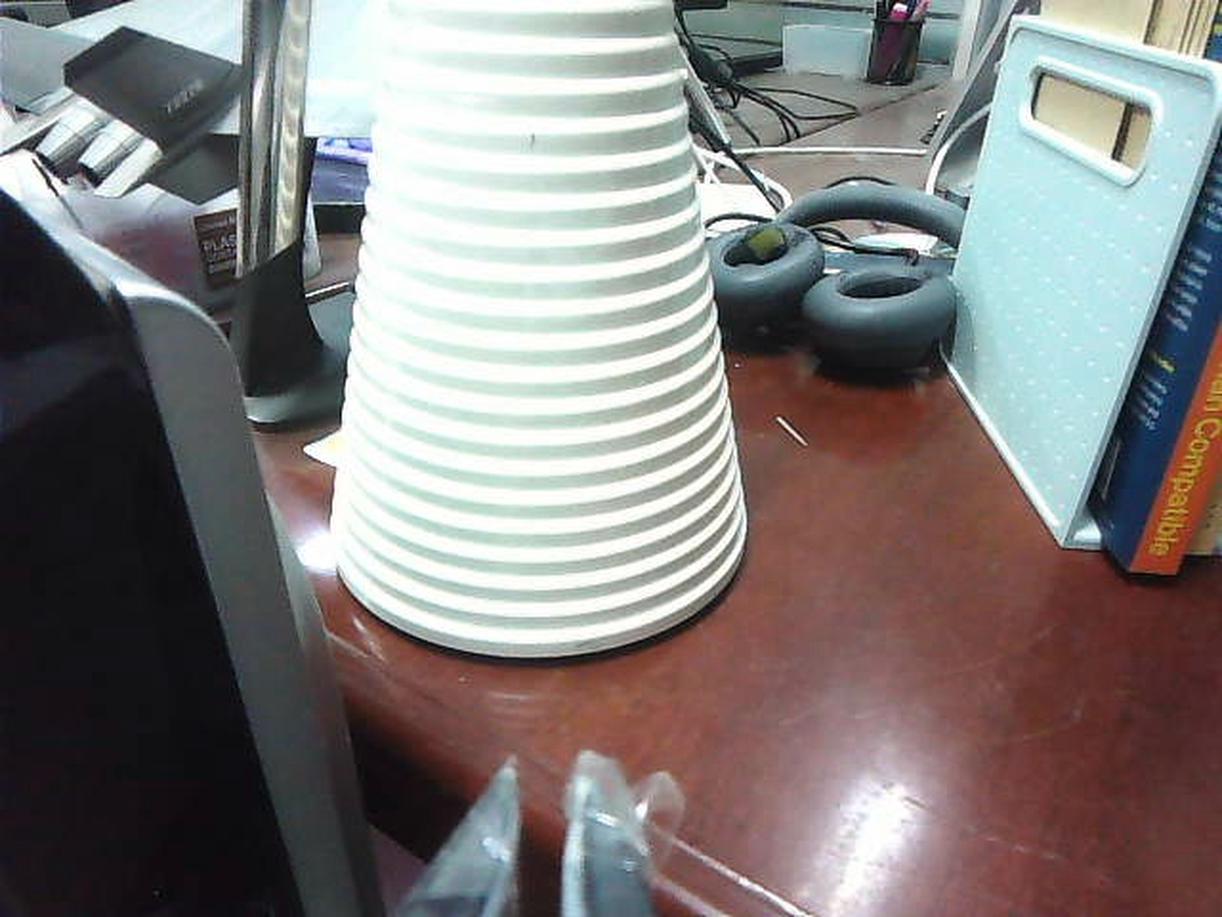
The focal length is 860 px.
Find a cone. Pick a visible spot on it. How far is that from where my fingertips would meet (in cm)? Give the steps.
Where the fingertips would meet: pixel (542, 808), depth ≈ 9.5 cm
Cone: pixel (545, 323), depth ≈ 26.1 cm
Forward = object depth - fingertip depth = 26.1 - 9.5 = 16.6 cm
Right of the fingertips ≈ -1.6 cm
Down from the fingertips ≈ -7.9 cm
Straight-line distance = √(forward² + right² + down²) = √(16.6² + (-1.6)² + (-7.9)²) = 18.5 cm
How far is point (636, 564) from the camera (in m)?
0.296
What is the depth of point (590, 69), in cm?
24.1
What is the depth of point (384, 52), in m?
0.257
